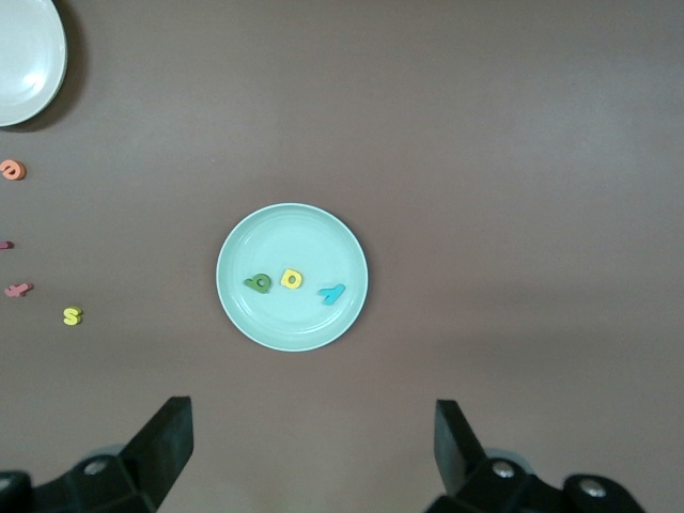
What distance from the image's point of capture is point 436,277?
0.56m

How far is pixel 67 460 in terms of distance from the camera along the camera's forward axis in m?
0.62

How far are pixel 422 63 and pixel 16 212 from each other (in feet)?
1.89

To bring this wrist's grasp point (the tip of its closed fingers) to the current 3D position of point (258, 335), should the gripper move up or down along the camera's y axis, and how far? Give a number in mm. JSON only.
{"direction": "down", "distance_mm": 45}

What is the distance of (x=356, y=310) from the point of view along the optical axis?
548 mm

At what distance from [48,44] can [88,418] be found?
0.51 meters

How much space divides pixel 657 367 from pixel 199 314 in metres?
0.65

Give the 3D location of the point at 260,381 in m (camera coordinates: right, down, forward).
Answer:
(-0.121, 0.176, 0.591)

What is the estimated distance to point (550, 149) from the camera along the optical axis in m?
0.53

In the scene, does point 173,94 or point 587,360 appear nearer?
point 173,94

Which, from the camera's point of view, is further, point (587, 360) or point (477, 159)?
point (587, 360)

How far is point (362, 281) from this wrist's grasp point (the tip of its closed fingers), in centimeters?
38.3

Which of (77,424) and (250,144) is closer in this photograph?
(250,144)

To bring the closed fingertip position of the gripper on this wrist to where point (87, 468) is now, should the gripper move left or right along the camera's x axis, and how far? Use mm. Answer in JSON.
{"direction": "left", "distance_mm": 54}

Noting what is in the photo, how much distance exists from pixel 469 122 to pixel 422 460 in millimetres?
479

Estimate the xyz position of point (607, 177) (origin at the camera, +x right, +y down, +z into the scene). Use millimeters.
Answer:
(342, -105, 534)

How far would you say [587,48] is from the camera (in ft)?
1.67

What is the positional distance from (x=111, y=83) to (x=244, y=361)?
1.340ft

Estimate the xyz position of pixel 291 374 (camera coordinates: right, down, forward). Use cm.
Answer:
(-7.6, 16.6, 58.8)

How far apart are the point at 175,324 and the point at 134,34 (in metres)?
0.38

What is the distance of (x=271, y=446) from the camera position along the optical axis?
1.993ft

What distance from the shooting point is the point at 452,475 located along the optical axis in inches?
4.88

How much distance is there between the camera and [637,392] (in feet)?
1.90

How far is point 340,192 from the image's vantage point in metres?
0.55

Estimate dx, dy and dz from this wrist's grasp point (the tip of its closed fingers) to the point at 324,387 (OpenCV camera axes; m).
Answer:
(-0.018, 0.125, 0.427)
